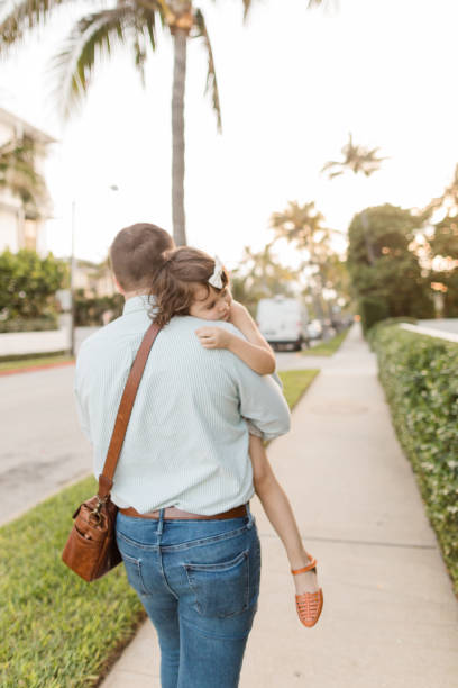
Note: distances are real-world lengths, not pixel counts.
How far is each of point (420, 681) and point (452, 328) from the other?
681 inches

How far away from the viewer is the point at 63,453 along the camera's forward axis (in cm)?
693

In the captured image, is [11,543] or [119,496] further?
[11,543]

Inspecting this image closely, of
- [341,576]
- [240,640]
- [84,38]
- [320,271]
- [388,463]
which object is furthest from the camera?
[320,271]

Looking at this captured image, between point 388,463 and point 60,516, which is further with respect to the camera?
point 388,463

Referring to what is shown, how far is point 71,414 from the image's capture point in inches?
378

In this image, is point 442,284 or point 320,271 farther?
point 320,271

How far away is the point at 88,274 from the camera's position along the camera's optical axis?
175ft

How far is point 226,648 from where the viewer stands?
4.75 ft

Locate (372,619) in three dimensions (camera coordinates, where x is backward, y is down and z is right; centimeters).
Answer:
(-286, 152, 79)

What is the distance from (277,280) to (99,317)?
29205 millimetres

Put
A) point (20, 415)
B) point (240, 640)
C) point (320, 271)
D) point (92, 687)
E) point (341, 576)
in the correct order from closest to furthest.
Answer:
point (240, 640) → point (92, 687) → point (341, 576) → point (20, 415) → point (320, 271)

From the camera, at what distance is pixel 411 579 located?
10.7 feet

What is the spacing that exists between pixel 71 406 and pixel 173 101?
6.48 m

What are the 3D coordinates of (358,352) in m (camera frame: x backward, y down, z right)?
(-23.23, 0.38, 5.80)

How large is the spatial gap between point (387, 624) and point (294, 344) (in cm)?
2303

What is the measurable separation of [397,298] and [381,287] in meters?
1.19

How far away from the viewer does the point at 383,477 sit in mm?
5297

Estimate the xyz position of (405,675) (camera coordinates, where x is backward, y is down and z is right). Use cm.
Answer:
(-242, 154, 82)

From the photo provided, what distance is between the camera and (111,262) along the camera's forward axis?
1577mm

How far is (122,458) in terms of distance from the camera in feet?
4.93

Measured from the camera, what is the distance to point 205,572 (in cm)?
140

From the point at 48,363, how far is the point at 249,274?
39916mm
